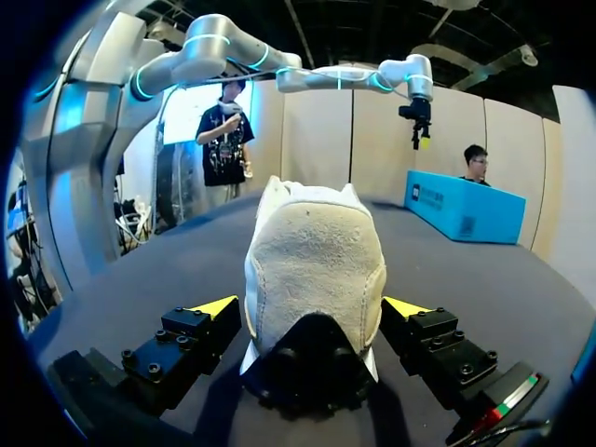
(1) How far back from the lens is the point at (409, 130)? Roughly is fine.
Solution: Approx. 60 in
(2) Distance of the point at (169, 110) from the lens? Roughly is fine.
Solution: Approx. 58 in
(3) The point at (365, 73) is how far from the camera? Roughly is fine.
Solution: Approx. 21 in
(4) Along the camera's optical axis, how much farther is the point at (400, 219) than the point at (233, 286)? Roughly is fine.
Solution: Approx. 12 in
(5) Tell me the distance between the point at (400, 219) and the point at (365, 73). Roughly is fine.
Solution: Approx. 22 in
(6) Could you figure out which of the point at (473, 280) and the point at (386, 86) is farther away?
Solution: The point at (386, 86)
